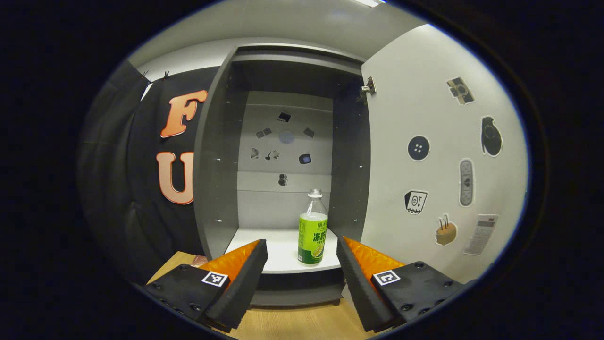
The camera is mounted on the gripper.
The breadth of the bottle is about 0.058 meters.
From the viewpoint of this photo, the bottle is 0.279 meters away.
